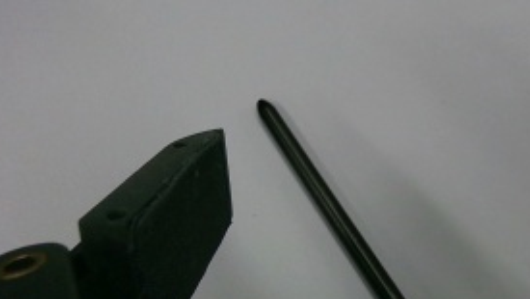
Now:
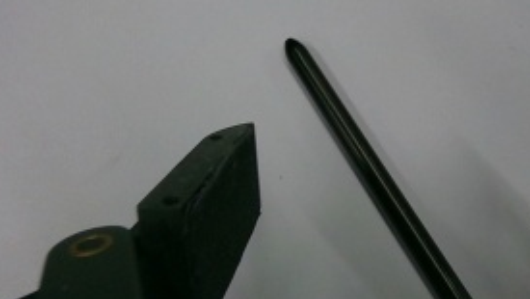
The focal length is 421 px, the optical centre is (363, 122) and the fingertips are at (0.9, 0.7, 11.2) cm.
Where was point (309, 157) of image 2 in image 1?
[279, 200]
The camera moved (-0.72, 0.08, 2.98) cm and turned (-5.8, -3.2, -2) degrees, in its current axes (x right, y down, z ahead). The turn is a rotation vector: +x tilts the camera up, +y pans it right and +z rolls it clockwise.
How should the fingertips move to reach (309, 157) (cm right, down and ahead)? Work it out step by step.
In image 1: (279, 200)
Lens distortion: small
Without the rotation = (279, 200) rotated by (5.8, 3.2, 2) degrees = (302, 154)
Shift in x = 302 - 309 = -7 px, too small to triangulate
Estimated depth ≈ 12.9 cm
Right of the camera = (x - centre x) × depth / focal length = (309 - 363) × 12.9 / 421 = -1.7 cm
Down from the camera = (y - centre y) × depth / focal length = (157 - 122) × 12.9 / 421 = 1.1 cm
From the fingertips = (right, down, depth) - fingertips = (-1.7, 1.1, 12.9) - (0.9, 0.7, 11.2) = (-2.6, 0.4, 1.7) cm
If I closed now, would that point be between the fingertips? maybe
